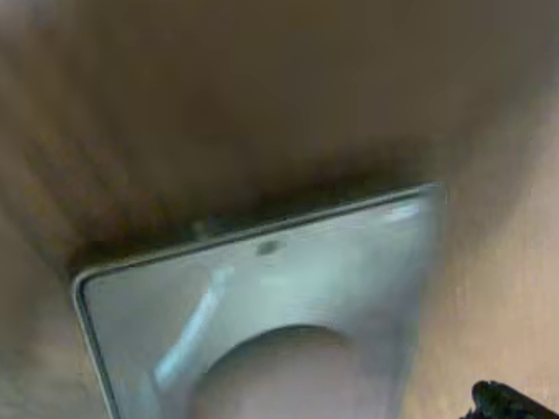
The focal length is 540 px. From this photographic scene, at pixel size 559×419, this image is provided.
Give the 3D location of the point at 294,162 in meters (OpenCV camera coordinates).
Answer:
(0.003, -0.010, 0.111)

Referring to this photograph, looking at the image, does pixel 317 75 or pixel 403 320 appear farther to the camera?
pixel 403 320

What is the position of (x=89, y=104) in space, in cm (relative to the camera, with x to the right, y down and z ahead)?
(-3.1, -1.7, 8.7)

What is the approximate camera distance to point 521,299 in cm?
17.8

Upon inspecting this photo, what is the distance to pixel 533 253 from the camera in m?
0.168

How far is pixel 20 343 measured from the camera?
105mm

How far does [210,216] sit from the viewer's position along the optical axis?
10.9cm

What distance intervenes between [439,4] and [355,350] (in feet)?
0.290

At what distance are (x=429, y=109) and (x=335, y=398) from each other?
8.6cm

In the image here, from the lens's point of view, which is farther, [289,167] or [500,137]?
[500,137]

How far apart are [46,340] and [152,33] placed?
6.6 cm

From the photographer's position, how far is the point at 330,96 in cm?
10.7

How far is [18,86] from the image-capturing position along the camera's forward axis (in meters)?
0.081

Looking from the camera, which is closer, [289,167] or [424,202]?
[289,167]

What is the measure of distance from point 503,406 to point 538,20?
8.1 centimetres

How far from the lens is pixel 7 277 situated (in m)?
0.096

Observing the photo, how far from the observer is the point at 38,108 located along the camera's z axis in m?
0.083

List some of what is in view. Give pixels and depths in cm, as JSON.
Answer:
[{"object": "phone", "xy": [251, 386], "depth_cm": 13.5}]
